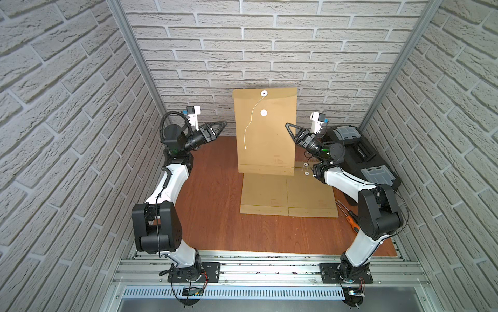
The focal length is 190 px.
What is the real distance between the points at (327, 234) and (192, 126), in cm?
74.7
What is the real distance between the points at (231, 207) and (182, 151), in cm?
41.8
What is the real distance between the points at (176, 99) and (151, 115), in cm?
16.3
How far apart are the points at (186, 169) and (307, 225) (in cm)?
61.2
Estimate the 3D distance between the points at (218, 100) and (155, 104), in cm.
33.9
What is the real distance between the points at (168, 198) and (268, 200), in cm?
56.5
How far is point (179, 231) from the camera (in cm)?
51.7
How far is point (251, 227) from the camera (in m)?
0.877
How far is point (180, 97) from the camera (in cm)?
103.8
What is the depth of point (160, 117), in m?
1.083
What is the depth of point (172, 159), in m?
0.638
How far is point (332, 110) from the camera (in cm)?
111.1
